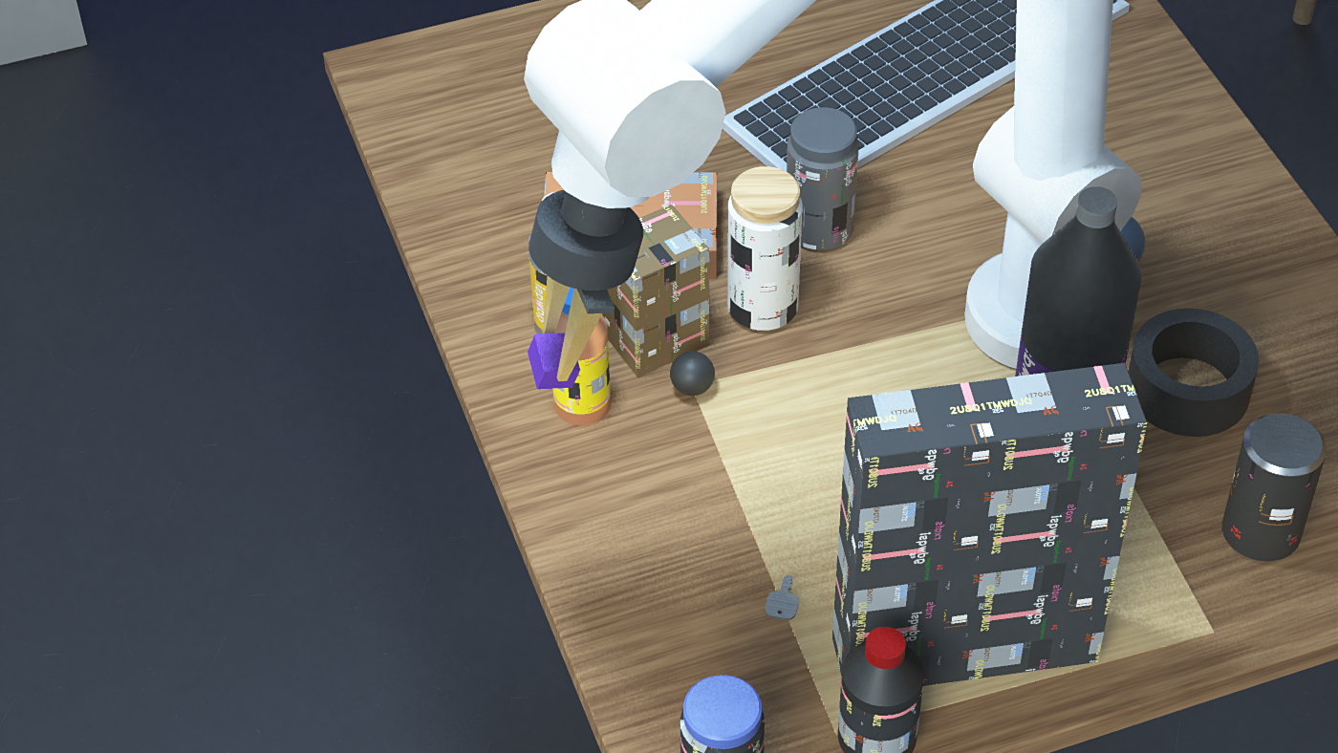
(1) Which of the box @ (x=662, y=295) or the bottle @ (x=880, y=695) is the shorter distance from the camera? Tell me briefly.
Solution: The bottle, by the look of it.
(2) Can you tell me whether the jar @ (x=764, y=247) or the point at (x=86, y=72) is closer to the camera? Answer in a sentence.
Solution: The jar @ (x=764, y=247) is closer.
(3) Straight-line distance, the point at (x=940, y=66) to the key @ (x=782, y=602)? Tell me briefly.
Solution: Roughly 67 centimetres.
(4) What distance separates the key @ (x=782, y=602) from the camera? Answer in a sentence.
Solution: The key @ (x=782, y=602) sits about 203 centimetres away.
(5) is the point at (x=772, y=259) more distant from the lens than the point at (x=634, y=0)
Answer yes or no.
Solution: No
(6) How far is the point at (x=850, y=189) from where the picture was taken? Tell me briefly.
Solution: Somewhere near 226 centimetres.
(7) how far is it the bottle @ (x=880, y=695) to the point at (x=850, y=189)
Tell me briefly.
Solution: About 57 centimetres, straight-line.
